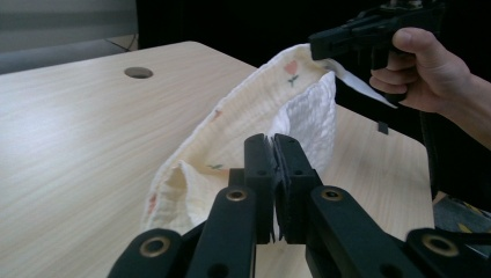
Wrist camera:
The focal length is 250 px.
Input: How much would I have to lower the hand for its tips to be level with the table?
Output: about 14.8 centimeters
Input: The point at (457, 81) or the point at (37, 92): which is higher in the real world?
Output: the point at (457, 81)
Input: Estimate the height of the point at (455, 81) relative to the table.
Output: about 16.5 centimeters
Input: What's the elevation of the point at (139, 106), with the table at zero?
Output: about 0.0 centimeters
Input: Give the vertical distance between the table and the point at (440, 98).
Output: about 13.9 centimeters
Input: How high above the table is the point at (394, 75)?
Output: about 14.8 centimeters
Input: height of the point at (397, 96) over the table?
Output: about 12.4 centimeters
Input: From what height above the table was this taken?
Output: about 21.8 centimeters
